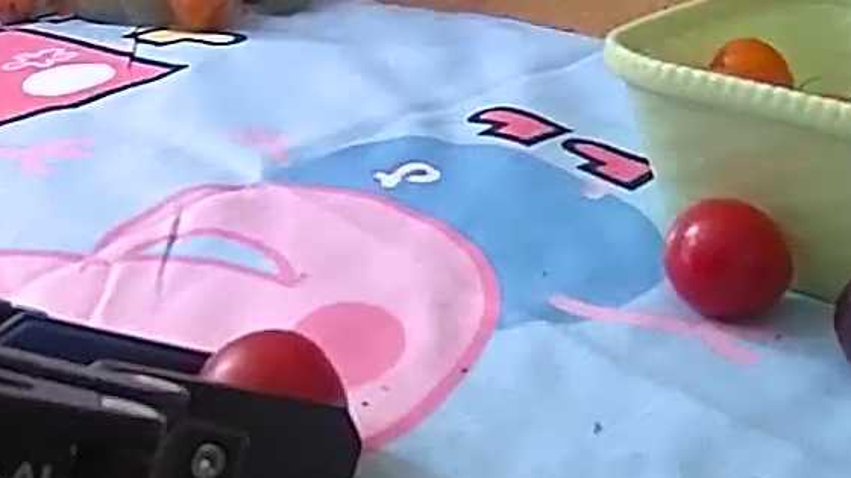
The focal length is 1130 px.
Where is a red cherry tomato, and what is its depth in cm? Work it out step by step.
Pixel: (730, 266)
Edge pixels: (682, 214), (772, 304)
Apparent span = sqrt((772 - 682)^2 + (304 - 214)^2) = 127 px
Real span ≈ 2.9 cm
Depth = focal length * real span / apparent span = 1130 * 2.9 / 127 = 25.8 cm
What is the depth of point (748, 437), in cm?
21.7
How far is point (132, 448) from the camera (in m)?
0.12
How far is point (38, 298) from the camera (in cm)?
26.6
